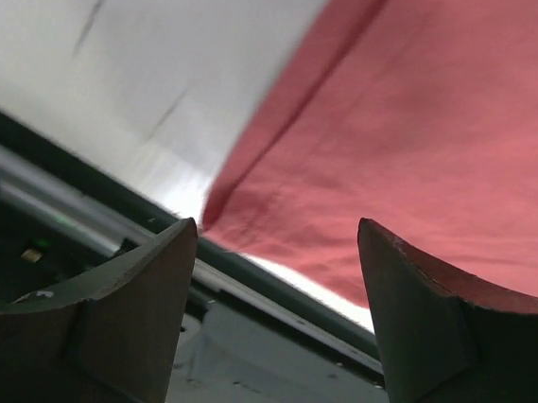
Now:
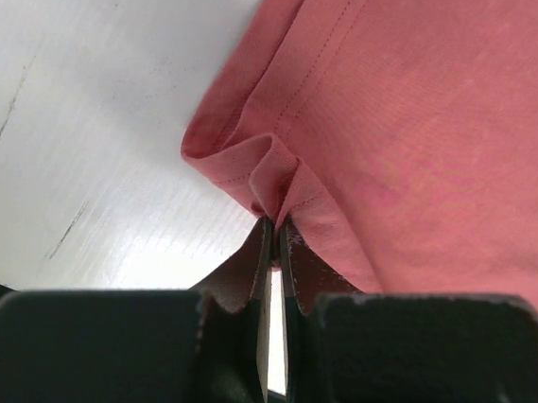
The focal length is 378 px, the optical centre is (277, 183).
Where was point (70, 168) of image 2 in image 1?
[184, 33]
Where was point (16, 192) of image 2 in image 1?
[122, 57]
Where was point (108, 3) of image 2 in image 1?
out of view
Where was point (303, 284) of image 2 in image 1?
on the gripper
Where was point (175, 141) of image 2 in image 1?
[312, 8]
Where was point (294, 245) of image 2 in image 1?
on the gripper
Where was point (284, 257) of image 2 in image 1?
on the gripper
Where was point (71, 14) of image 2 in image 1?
out of view
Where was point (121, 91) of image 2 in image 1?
out of view
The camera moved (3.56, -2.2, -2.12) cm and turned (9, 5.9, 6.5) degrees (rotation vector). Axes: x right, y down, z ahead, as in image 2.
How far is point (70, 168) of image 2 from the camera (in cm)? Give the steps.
Same point in image 1: (184, 33)
Lens distortion: small
Without the rotation = (184, 33) rotated by (-9, -5.9, -6.5) degrees = (134, 108)
Parallax in x = 134 - 70 = 64 px
Pixels from centre = 134 - 277 = -143 px
Depth = (focal length · move right - pixels from centre · move ahead) / parallax = (378 · 3.56 - (-143) · (-2.12)) / 64 = (1345.68 - 303.16) / 64 = 1042.52 / 64 = 16.3 cm
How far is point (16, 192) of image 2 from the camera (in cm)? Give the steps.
Same point in image 1: (122, 57)
Lens distortion: small
Without the rotation = (122, 57) rotated by (-9, -5.9, -6.5) degrees = (71, 136)
Parallax in y = 136 - 192 = -56 px
Pixels from centre = 136 - 183 = -47 px
Depth = (focal length · move down - pixels from centre · move ahead) / parallax = (378 · (-2.2) - (-47) · (-2.12)) / (-56) = (-831.6 - 99.64) / (-56) = -931.24 / (-56) = 16.6 cm
